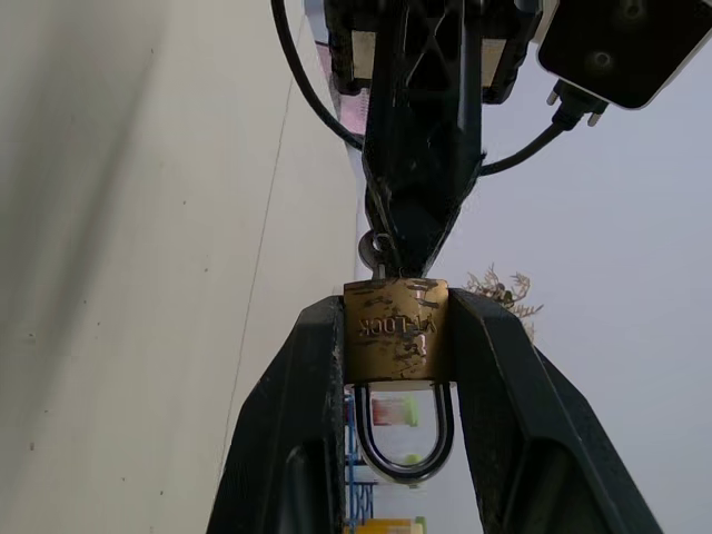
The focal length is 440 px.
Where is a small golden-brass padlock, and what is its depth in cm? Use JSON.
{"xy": [396, 336], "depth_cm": 9.1}
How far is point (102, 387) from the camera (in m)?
0.206
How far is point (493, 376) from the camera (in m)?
0.069
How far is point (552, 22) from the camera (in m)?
0.140
